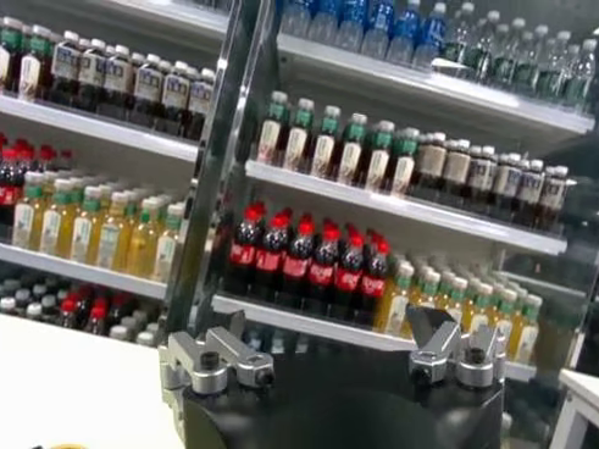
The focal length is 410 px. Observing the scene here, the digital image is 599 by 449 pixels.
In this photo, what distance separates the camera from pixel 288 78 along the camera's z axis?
1.235 meters

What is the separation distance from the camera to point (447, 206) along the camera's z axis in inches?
42.37

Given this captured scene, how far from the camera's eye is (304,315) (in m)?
1.044

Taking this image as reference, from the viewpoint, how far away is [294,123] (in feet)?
3.528

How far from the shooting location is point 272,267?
1.061 metres

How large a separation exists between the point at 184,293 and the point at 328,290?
1.195 feet

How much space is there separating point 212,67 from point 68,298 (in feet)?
2.603

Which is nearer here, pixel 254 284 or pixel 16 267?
pixel 254 284

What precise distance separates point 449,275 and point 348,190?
0.371 metres

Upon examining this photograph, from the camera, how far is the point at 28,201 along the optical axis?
1055mm

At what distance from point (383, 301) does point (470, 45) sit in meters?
0.728

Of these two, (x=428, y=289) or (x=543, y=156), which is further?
(x=543, y=156)

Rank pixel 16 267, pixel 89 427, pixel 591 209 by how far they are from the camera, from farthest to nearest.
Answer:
pixel 16 267, pixel 591 209, pixel 89 427

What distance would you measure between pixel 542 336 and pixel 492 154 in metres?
0.514

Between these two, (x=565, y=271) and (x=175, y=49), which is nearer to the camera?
(x=565, y=271)

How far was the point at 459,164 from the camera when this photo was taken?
1061 millimetres

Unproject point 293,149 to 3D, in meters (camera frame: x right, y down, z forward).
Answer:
(-0.015, -0.196, 1.067)

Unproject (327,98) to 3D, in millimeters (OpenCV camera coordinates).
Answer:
(90, -398, 1278)

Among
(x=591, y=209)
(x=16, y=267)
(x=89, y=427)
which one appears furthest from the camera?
(x=16, y=267)

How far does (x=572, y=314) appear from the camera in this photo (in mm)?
983

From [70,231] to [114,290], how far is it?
0.234 m

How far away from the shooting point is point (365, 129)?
1.075m

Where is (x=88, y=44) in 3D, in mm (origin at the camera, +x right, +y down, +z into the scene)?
(-551, -470, 1083)
